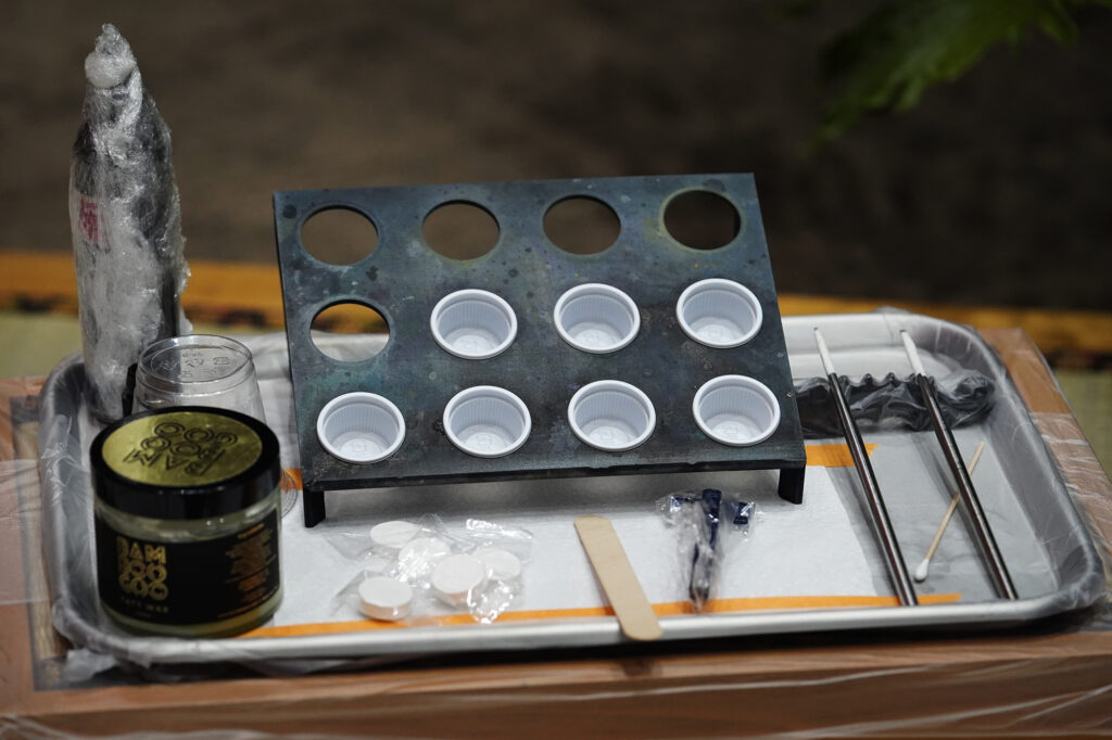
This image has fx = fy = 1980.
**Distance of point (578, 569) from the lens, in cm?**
93.6 centimeters.

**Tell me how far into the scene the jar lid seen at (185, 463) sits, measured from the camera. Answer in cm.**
84.9 centimeters.

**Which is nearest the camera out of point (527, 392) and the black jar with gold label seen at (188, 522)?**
The black jar with gold label seen at (188, 522).

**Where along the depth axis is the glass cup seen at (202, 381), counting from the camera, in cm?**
93.9 centimeters.

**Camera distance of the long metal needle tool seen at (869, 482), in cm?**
97.0 centimeters.

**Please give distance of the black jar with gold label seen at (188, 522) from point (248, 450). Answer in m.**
0.046 meters.

